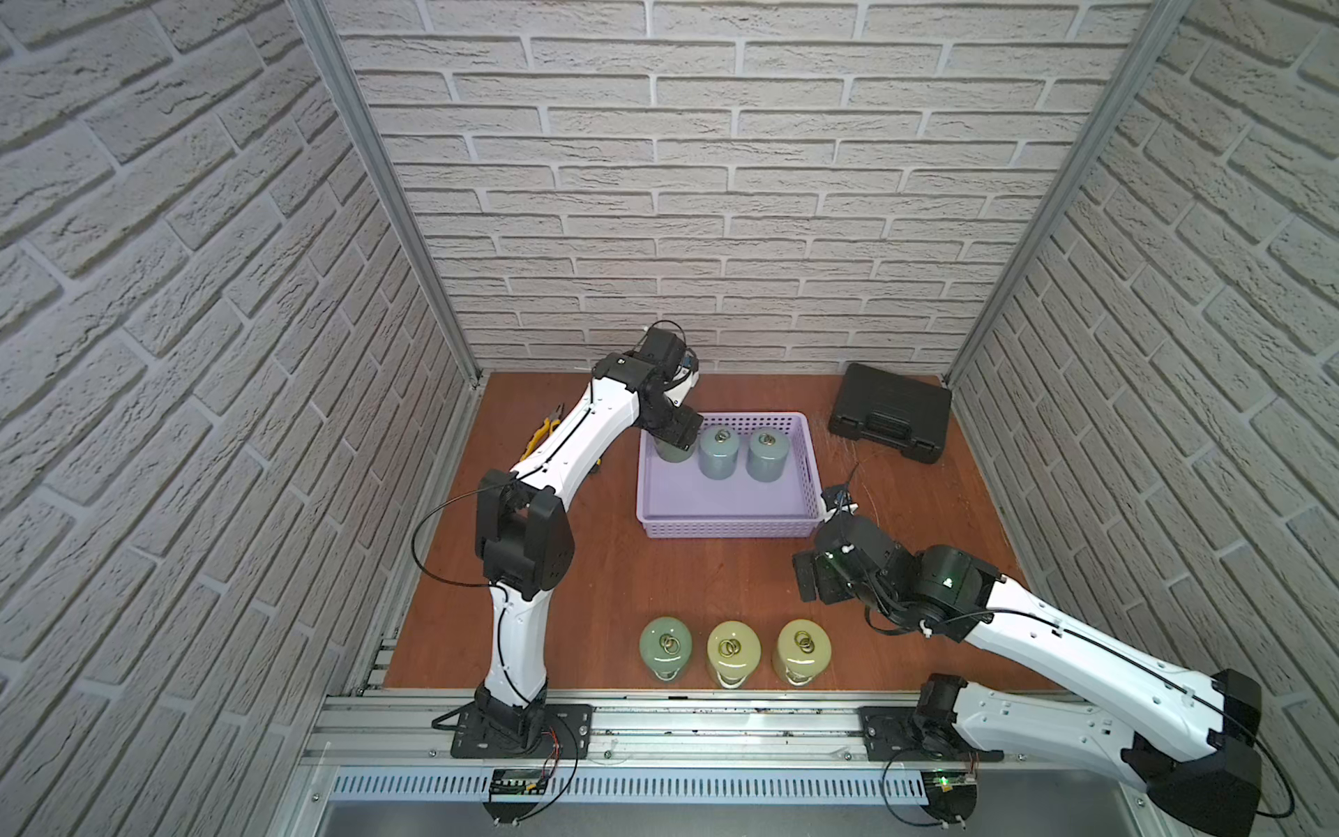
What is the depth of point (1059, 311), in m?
0.920
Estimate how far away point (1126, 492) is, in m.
0.775
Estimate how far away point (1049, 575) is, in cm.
94.9
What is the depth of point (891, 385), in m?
1.195
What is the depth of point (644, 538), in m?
0.949
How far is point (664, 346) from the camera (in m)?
0.717
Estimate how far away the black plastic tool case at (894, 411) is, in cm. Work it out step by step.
Endpoints: (840, 393), (948, 429)
Actual size: about 24.2 cm
Size in the image = sqrt((948 - 840)^2 + (429 - 393)^2) = 114 px
Focal length: about 500 px
Distance = focal length * actual size / size in the image = 500 * 24.2 / 114 = 106.1 cm
